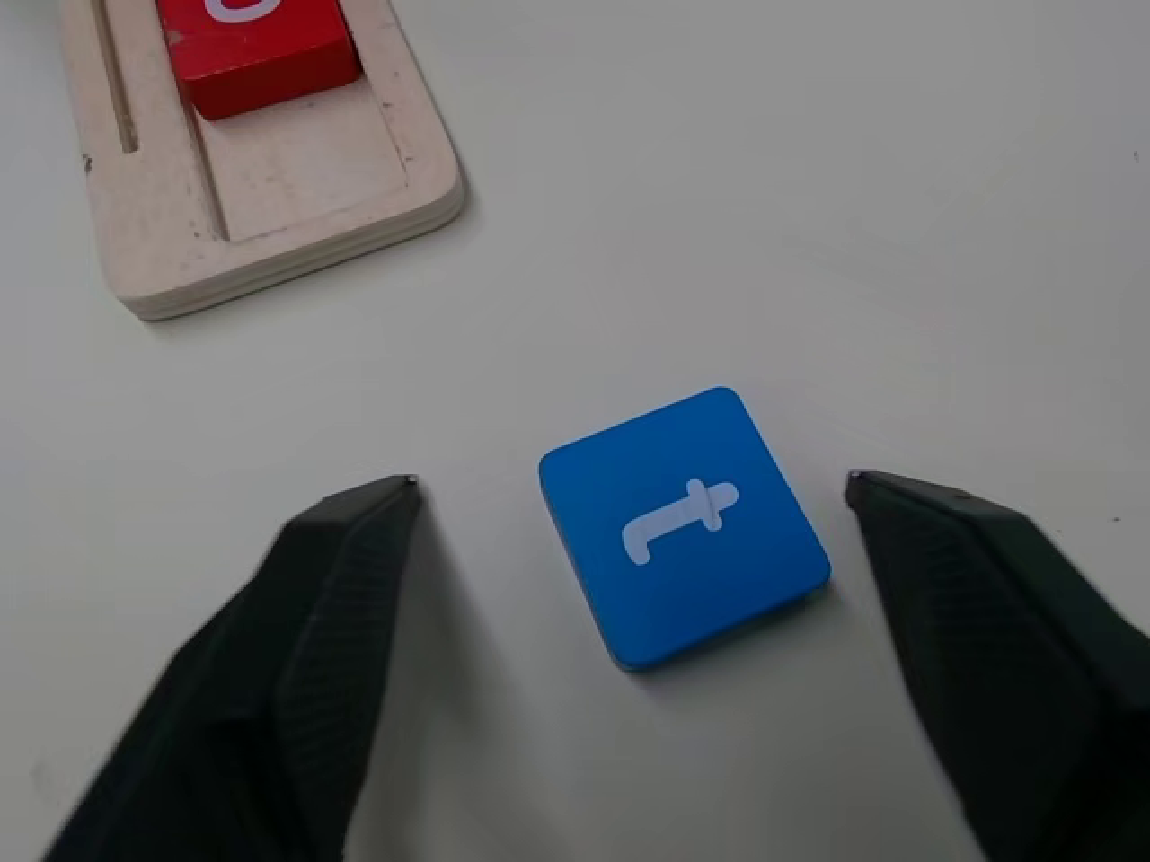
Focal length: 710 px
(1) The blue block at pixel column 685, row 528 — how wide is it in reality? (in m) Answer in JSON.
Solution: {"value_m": 0.030}
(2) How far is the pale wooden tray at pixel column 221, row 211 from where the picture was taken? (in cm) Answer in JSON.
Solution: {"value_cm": 12.2}
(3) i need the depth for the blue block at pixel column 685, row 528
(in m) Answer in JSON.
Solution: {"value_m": 0.092}
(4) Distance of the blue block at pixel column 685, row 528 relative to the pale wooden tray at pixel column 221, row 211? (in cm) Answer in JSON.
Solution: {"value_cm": 9.5}
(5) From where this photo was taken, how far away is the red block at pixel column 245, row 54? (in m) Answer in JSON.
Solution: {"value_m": 0.122}
